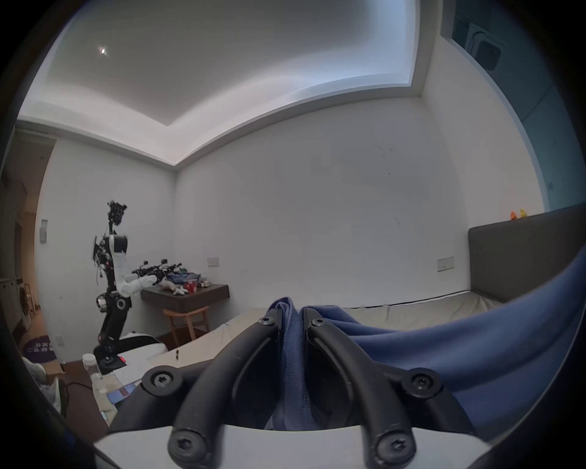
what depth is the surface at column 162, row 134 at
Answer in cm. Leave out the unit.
159
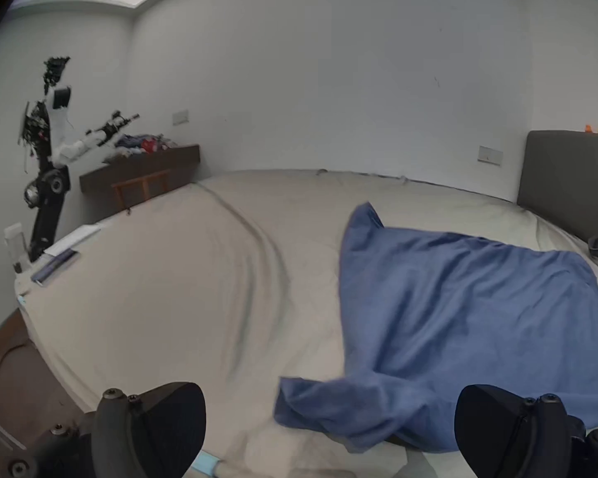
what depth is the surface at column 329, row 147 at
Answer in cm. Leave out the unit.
140
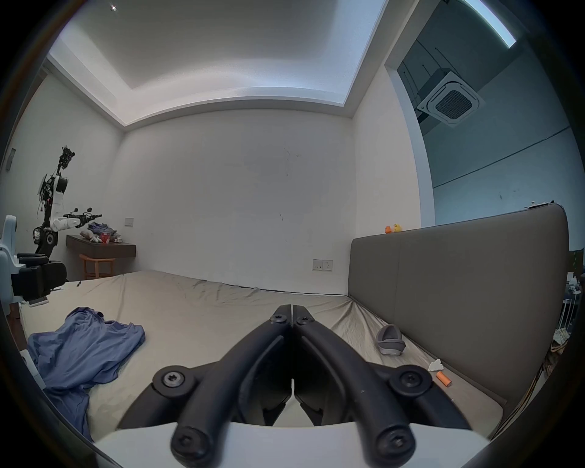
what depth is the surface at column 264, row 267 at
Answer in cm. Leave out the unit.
145
